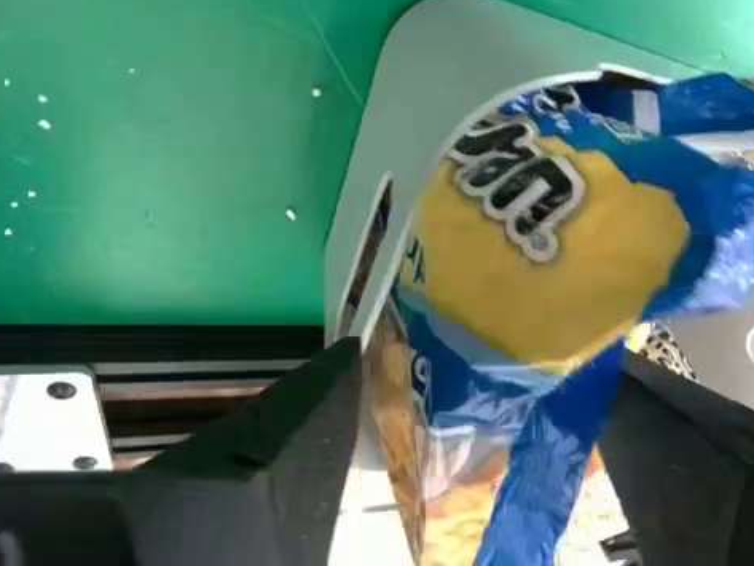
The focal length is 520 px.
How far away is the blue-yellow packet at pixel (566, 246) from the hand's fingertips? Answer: Approx. 4.0 cm
